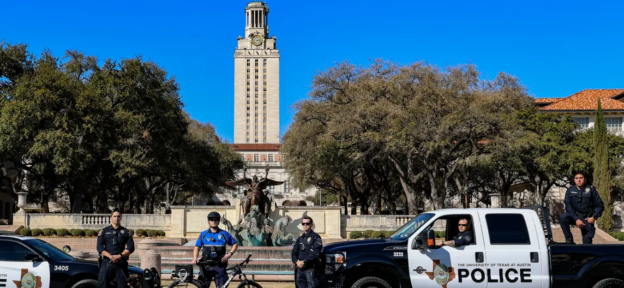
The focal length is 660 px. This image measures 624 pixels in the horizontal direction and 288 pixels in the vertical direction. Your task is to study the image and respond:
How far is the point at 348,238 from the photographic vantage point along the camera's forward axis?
40.1m

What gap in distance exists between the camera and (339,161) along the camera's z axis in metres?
47.4

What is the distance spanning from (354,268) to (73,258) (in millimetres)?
4652

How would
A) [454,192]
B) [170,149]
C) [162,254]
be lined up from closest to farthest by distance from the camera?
[162,254] < [170,149] < [454,192]

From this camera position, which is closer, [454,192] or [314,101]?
[314,101]

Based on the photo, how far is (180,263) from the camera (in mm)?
19168

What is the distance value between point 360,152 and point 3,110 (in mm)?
23018

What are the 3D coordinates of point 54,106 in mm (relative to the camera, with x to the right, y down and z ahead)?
(-16313, -2414, 41138)

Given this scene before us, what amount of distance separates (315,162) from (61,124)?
57.5ft

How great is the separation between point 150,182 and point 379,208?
20393 mm

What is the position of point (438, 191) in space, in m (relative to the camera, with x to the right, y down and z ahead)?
(10.70, 4.03, 57.17)

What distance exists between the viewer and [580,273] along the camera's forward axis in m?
10.5

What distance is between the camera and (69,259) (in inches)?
418

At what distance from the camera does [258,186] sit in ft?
83.9

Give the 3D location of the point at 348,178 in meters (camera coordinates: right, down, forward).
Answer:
(3.06, 2.95, 56.72)

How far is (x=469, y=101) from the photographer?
144 feet

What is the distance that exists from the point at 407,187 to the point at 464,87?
7.76 metres

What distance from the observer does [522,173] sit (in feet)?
177

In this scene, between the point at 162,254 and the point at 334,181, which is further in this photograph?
the point at 334,181

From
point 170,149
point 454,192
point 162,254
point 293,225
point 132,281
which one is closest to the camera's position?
point 132,281

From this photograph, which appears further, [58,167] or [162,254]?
[58,167]

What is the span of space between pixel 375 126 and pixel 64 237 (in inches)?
797

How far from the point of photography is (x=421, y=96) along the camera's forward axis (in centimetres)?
4281
